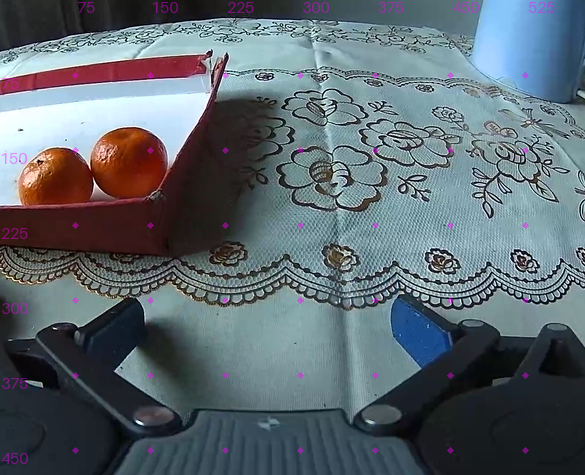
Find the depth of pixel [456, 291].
17 centimeters.
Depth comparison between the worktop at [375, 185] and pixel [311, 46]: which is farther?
Pixel [311, 46].
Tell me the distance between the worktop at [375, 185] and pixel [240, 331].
12 centimeters.
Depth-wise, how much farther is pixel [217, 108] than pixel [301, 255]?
11 centimeters.
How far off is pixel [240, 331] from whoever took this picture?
15 centimeters.
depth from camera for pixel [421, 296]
17 centimeters.
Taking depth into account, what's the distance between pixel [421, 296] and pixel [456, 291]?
2 centimeters.
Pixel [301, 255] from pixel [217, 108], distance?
17 centimeters.
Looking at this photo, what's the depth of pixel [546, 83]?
35 centimeters.
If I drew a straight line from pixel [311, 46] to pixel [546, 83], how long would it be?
28 centimeters.
